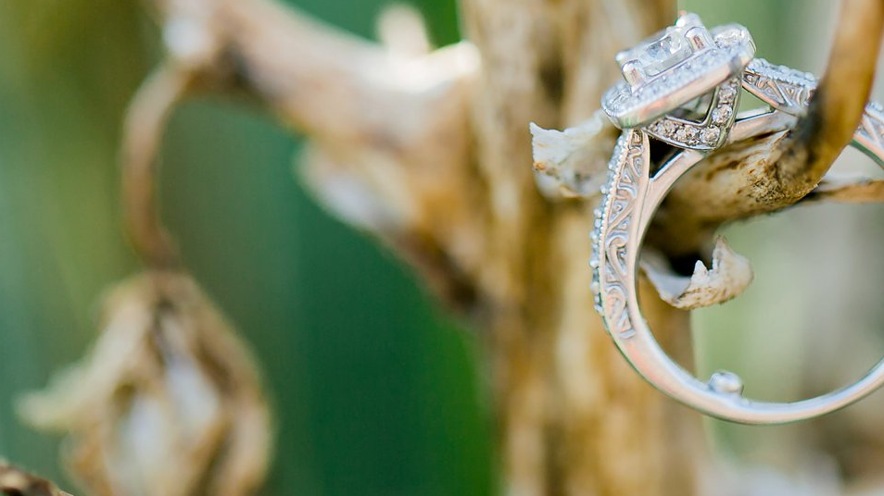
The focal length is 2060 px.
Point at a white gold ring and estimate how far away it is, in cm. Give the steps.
Location: (694, 142)
Edge pixels: (634, 48), (868, 393)
Size in pixels = sqrt((868 - 634)^2 + (393 - 48)^2) = 417 px
Real size: about 2.2 cm
Depth = focal length * real size / size in pixels = 2060 * 2.2 / 417 = 10.9 cm
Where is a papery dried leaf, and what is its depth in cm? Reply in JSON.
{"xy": [163, 412], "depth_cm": 13.3}
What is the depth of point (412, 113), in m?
0.12
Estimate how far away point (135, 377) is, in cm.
13.3
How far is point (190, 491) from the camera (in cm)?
13.3
